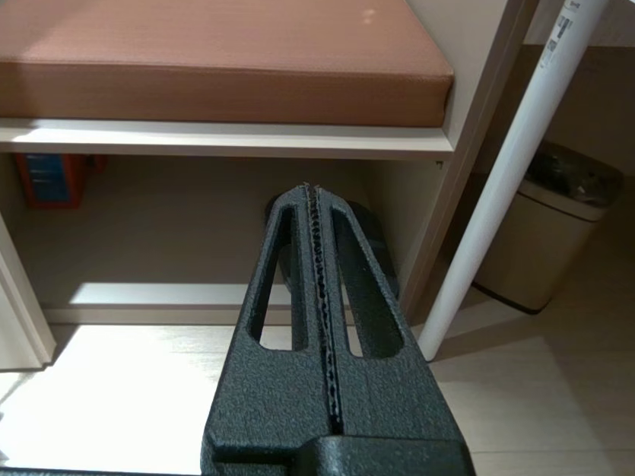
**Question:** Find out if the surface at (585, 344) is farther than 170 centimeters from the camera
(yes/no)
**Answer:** no

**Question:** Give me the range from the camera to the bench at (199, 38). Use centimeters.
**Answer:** 67.7 centimeters

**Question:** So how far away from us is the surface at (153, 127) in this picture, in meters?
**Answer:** 0.668 meters

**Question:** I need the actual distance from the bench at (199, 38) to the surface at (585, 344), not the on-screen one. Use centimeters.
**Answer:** 91.6 centimeters

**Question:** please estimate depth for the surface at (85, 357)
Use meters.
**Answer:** 0.852 meters

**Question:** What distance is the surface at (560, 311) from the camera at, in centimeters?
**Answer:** 107.6 centimeters

